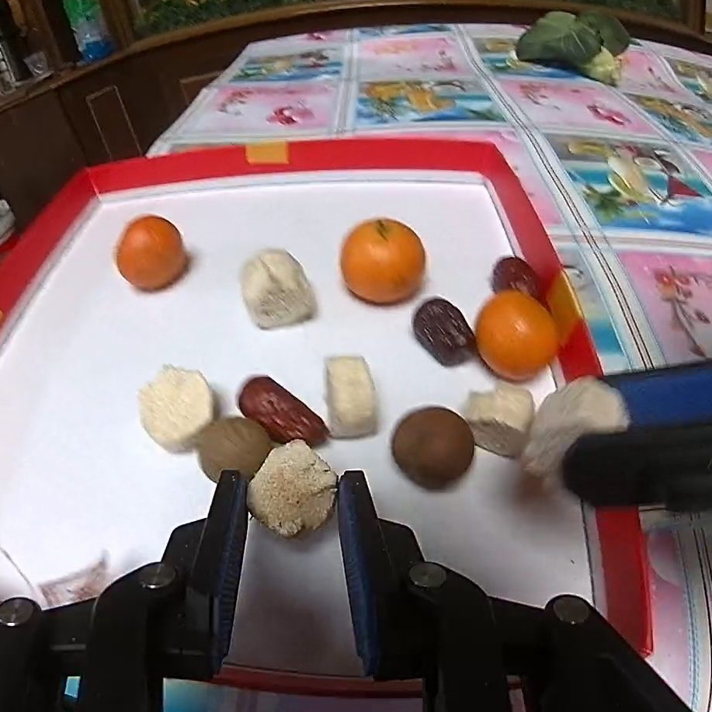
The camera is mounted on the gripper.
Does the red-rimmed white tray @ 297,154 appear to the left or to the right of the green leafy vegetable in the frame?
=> left
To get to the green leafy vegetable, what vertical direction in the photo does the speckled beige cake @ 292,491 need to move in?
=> up
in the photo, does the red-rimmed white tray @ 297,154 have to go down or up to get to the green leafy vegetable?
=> up
